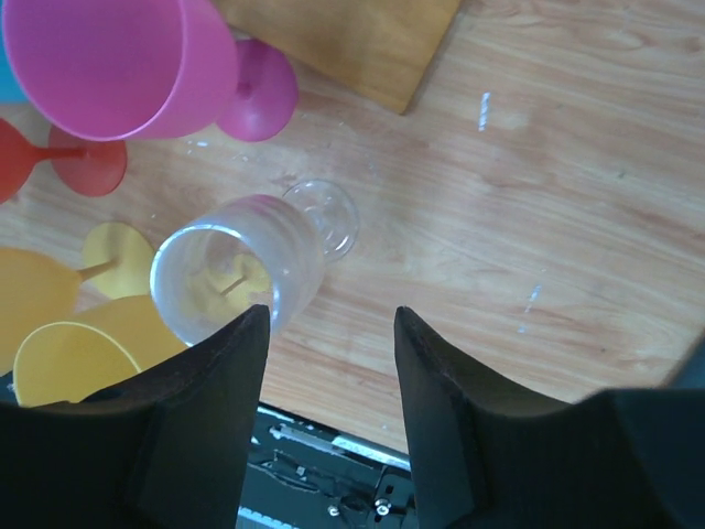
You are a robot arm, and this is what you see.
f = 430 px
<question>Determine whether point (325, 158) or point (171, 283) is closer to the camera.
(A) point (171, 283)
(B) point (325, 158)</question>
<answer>A</answer>
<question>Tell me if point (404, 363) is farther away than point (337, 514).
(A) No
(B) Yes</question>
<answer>A</answer>
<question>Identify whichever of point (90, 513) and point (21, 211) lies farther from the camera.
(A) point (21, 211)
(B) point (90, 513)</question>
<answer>A</answer>
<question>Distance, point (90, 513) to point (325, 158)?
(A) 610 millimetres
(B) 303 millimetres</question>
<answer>B</answer>
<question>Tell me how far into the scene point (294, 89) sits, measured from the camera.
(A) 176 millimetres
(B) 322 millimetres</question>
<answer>B</answer>
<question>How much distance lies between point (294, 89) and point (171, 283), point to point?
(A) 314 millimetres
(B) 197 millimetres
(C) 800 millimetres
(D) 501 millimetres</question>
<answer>B</answer>
